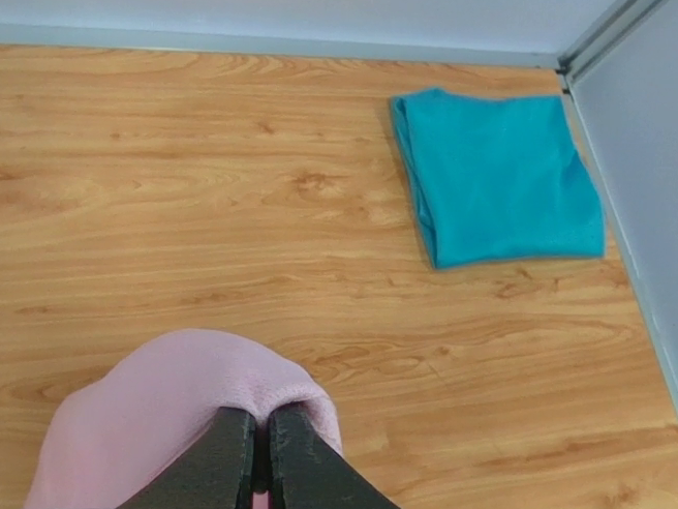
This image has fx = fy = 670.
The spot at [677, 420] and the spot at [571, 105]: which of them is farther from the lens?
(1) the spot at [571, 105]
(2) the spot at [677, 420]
1
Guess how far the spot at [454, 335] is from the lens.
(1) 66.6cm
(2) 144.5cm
1
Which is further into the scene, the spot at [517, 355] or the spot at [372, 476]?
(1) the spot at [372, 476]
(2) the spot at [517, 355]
2
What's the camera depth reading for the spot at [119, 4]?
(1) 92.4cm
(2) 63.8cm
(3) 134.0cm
2
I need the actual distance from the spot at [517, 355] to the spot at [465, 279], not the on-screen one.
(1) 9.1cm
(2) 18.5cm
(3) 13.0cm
1
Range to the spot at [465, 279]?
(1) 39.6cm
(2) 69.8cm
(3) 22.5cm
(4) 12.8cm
2
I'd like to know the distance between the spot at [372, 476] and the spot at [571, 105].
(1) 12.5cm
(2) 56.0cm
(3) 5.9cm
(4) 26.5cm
2
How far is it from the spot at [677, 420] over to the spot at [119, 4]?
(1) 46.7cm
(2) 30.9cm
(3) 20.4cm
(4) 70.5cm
4
